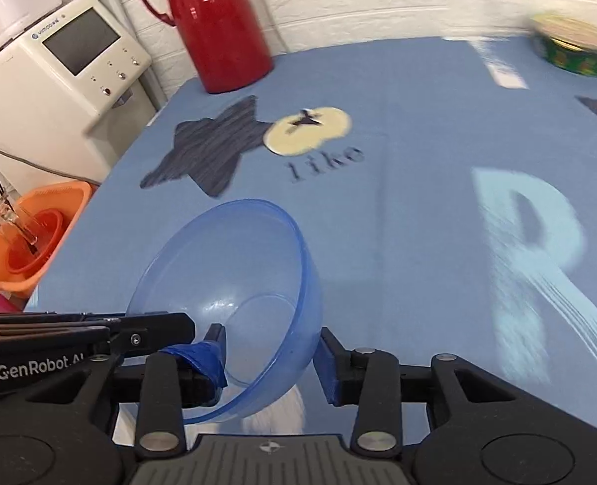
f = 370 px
**What's the camera depth reading for pixel (395, 248)?
Options: 51.1 cm | 29.8 cm**
29.8 cm

**Camera-wise, pixel (334, 296) or pixel (42, 11), which is closer?
Options: pixel (334, 296) | pixel (42, 11)**
pixel (334, 296)

**Of pixel (564, 197) and pixel (60, 92), which lies nearer to the camera?
Options: pixel (60, 92) | pixel (564, 197)**
pixel (564, 197)

